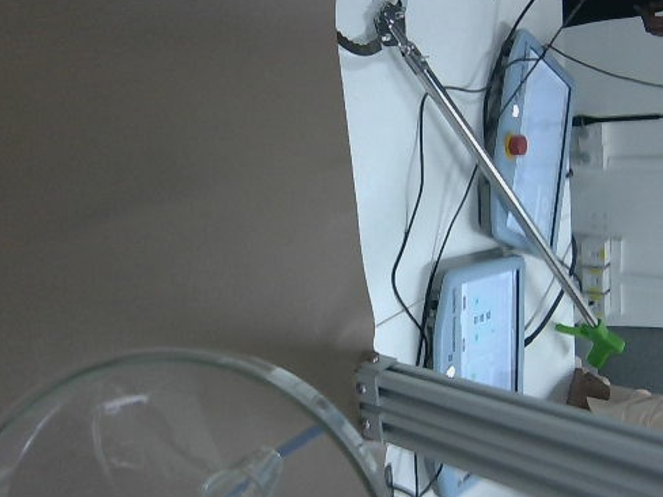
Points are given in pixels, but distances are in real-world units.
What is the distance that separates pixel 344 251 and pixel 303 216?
55mm

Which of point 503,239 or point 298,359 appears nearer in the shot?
point 298,359

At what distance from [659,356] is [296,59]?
1.319m

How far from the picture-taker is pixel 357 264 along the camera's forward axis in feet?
1.694

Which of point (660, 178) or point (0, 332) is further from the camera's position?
point (660, 178)

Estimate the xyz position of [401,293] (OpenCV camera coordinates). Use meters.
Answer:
(0.083, 0.054, 0.745)

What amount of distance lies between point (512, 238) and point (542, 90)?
0.748 feet

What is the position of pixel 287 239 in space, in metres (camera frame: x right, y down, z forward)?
(-0.032, -0.006, 0.459)

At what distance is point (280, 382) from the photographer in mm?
206

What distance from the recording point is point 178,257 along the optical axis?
1.289 feet

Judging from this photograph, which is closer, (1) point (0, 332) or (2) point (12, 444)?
(2) point (12, 444)

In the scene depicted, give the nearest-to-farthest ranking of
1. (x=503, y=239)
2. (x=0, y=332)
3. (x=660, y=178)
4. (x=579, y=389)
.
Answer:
(x=0, y=332)
(x=503, y=239)
(x=579, y=389)
(x=660, y=178)

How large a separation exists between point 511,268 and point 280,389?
739mm

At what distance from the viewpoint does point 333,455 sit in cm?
18.5

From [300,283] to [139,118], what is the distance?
0.560 ft

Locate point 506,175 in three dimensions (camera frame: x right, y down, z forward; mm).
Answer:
(235, -98, 840)

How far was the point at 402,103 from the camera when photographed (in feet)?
2.347

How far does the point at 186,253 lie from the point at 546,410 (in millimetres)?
264

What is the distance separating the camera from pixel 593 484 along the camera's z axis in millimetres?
404

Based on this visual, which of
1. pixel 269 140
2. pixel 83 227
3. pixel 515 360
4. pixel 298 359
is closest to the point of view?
pixel 83 227

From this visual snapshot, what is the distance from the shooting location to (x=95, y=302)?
35.6cm

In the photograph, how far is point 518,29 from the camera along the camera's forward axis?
862mm

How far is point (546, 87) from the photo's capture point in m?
0.923
